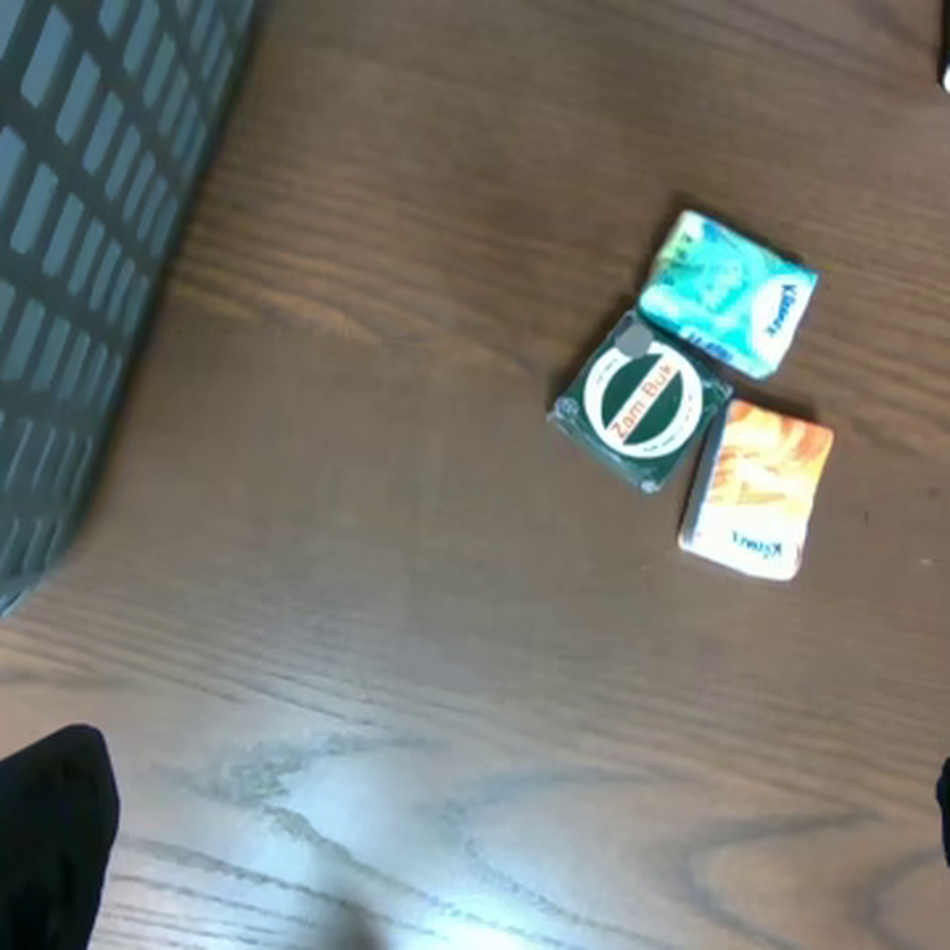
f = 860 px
Q: Turning the photo upside down by flipping it top to bottom, on which side would the green packet at x=634, y=410 appear, right or left?
Options: right | left
A: right
Q: In an upside-down mirrored copy of this picture, flipped only top to bottom, which half holds the green packet at x=634, y=410: left or right?
Options: right | left
A: right
